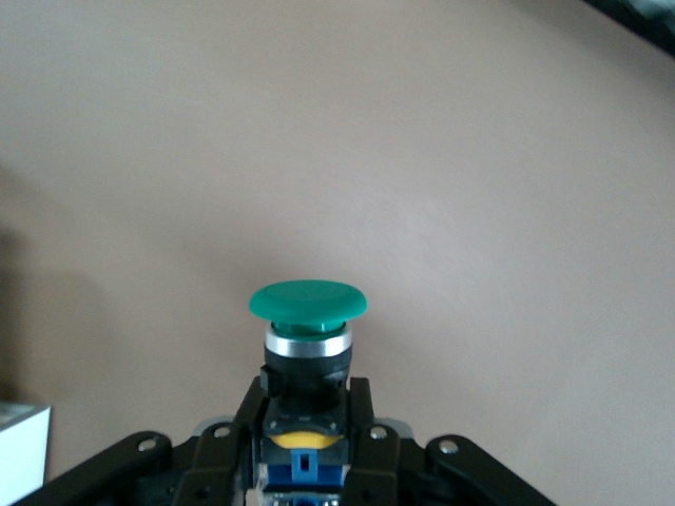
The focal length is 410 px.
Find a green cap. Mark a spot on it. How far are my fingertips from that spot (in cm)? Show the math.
Where the fingertips would meet: at (313, 403), depth ≈ 16.4 cm
Green cap: at (308, 300), depth ≈ 14.5 cm
Forward = object depth - fingertip depth = 14.5 - 16.4 = -1.9 cm
Right of the fingertips ≈ 0.0 cm
Down from the fingertips ≈ -4.3 cm
Total distance = sqrt(forward^2 + right^2 + down^2) = sqrt((-1.9)^2 + 0.0^2 + (-4.3)^2) = 4.7 cm
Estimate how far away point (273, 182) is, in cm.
38.6
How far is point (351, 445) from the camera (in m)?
0.126
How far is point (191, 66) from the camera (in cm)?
38.9
